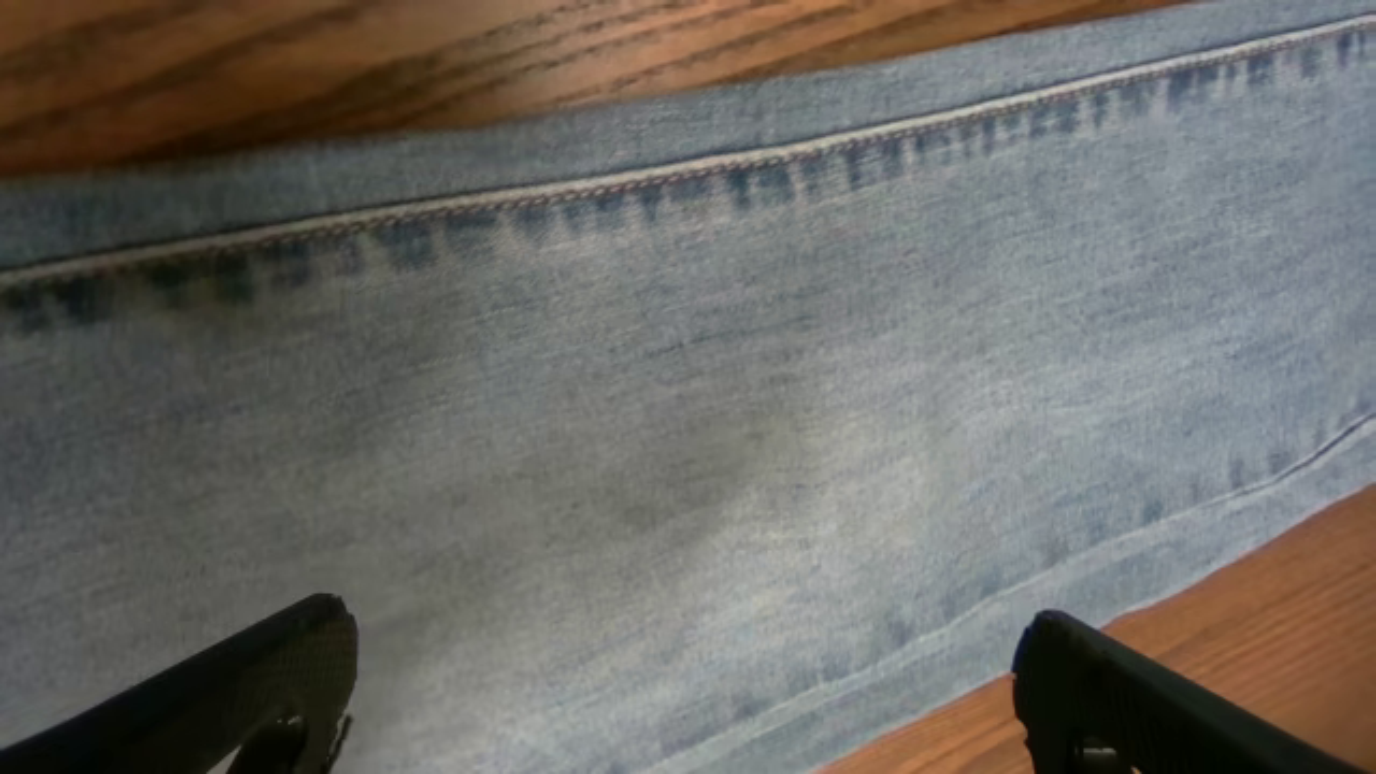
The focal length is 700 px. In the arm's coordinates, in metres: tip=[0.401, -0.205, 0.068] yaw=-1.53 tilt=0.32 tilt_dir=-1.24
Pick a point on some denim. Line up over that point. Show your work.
Denim: pixel (689, 433)
Spot straight below the gripper: (589, 425)
Error right in the image ~ 0.025 m
Error up in the image ~ -0.005 m
Image right, in the arm's axes = (cos(yaw), sin(yaw)) = (cos(-1.53), sin(-1.53)) = (0.041, -0.999)
Image up, in the arm's axes = (-sin(yaw), cos(yaw)) = (0.999, 0.041)
Move = error right * image right + error up * image up = 0.025 * (0.041, -0.999) + (-0.005) * (0.999, 0.041) = (-0.004, -0.025) m
New position = tip + move = (0.401, -0.205) + (-0.004, -0.025) = (0.397, -0.230) m
Distance to move = sqrt((-0.004)**2 + (-0.025)**2) = 0.025 m
Lined up before moving (within 0.02 m)? 0.025 >= 0.02, so no
